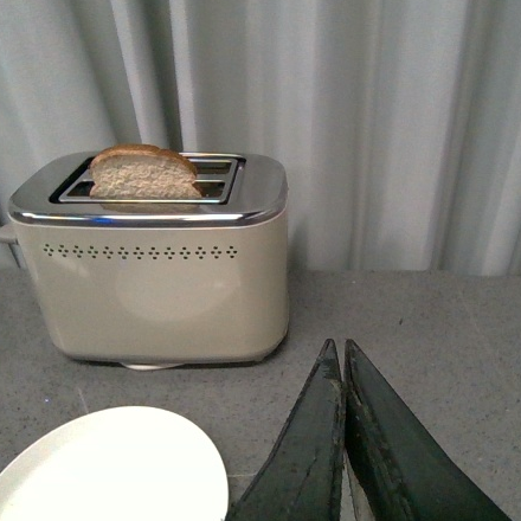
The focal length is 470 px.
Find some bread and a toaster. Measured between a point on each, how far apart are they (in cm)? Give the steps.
Bread: pixel (128, 169), depth ≈ 40.1 cm
Toaster: pixel (147, 284), depth ≈ 42.2 cm
Offset across the image ≈ 10.0 cm
Depth offset = 42.2 - 40.1 = 2.1 cm
Straight-line distance = sqrt(offset across the image^2 + depth offset^2) = sqrt(10.0^2 + 2.1^2) = 10.2 cm
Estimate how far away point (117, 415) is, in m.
0.416
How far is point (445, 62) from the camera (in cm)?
50.4
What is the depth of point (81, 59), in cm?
52.1
